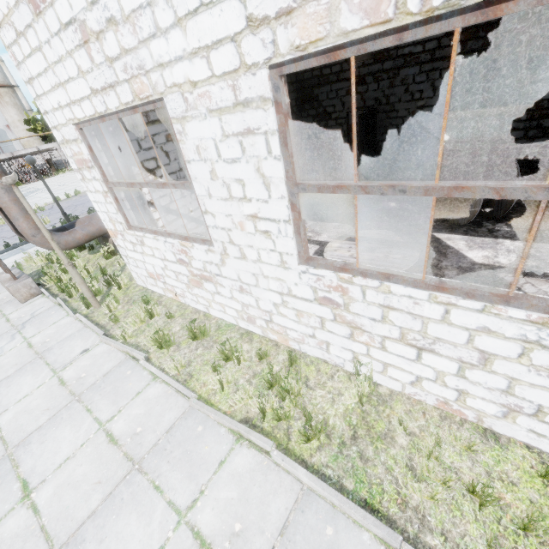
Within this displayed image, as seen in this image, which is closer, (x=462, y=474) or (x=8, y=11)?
(x=462, y=474)

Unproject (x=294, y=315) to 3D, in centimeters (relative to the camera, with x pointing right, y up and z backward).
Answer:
(31, -63, -423)

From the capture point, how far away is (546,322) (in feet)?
7.42

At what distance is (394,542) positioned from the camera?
2514 millimetres

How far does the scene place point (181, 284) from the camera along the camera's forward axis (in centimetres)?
603

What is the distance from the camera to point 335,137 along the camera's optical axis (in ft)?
38.0

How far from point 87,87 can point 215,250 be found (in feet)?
10.1

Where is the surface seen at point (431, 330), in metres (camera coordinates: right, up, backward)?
(1.69, -0.60, -2.96)

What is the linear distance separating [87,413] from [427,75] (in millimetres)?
12591

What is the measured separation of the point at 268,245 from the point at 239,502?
3030 millimetres

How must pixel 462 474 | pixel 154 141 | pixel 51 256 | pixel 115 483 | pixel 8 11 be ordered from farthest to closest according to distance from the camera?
1. pixel 51 256
2. pixel 154 141
3. pixel 8 11
4. pixel 115 483
5. pixel 462 474

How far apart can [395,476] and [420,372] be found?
117cm

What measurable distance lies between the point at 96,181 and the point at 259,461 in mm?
5959

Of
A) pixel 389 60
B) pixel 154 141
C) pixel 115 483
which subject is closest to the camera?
pixel 115 483

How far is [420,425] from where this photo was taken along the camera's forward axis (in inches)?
133

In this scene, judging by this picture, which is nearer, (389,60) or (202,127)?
(202,127)

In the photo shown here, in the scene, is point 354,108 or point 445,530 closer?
point 445,530

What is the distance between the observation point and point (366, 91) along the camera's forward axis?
33.0 feet

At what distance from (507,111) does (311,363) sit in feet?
32.1

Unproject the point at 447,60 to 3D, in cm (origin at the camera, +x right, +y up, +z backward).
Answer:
(530, 657, -842)

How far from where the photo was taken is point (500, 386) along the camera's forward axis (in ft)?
9.30

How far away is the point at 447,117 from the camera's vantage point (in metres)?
9.16

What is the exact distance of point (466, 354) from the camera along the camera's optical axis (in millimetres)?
2865
